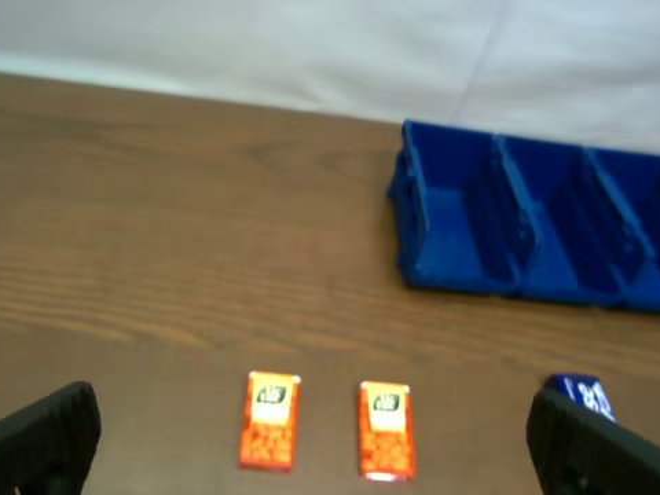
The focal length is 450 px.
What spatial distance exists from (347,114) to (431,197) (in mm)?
175

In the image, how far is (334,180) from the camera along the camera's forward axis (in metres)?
0.504

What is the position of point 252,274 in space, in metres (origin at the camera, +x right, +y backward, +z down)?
(-0.071, -0.402, 0.024)

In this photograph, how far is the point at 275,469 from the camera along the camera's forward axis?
297 millimetres

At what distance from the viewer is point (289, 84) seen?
1.837ft

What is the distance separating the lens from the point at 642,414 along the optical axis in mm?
376

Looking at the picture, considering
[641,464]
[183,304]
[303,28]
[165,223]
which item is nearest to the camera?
[641,464]

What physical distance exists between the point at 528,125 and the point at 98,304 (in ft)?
1.844

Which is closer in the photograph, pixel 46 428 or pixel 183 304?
pixel 46 428

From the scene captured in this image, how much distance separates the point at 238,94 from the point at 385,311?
0.349 meters

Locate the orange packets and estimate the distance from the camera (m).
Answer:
(270, 421), 0.306 m

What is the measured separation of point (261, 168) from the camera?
498 millimetres

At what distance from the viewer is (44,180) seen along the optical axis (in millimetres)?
432

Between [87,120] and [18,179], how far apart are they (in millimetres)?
114

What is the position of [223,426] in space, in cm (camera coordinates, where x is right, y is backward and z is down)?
(-7.6, -31.0, 12.7)

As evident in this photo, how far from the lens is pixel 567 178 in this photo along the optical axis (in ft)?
1.619

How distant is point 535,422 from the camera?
93 mm

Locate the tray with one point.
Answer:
(465, 261)

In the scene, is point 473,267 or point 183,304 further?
point 473,267
